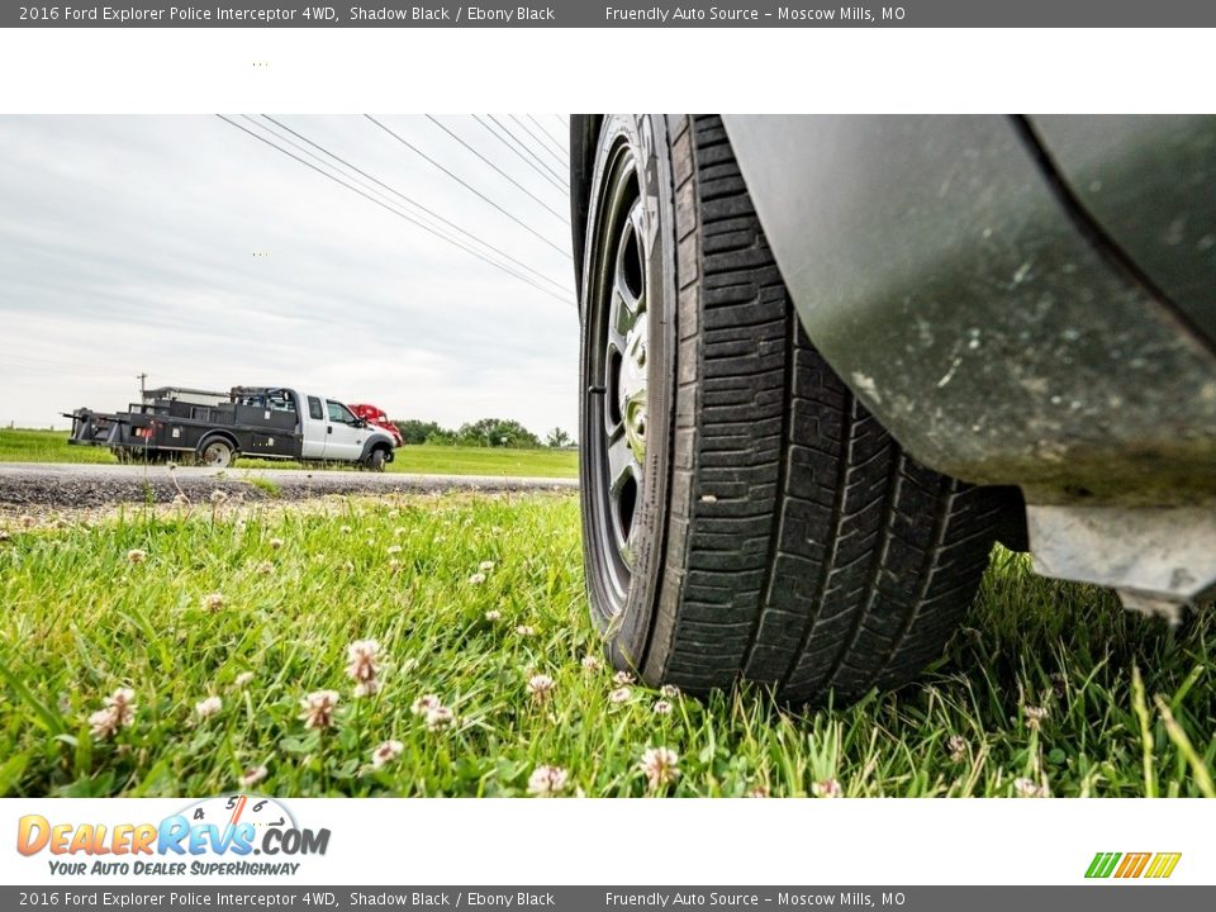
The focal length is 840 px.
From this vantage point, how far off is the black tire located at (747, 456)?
0.827 m.
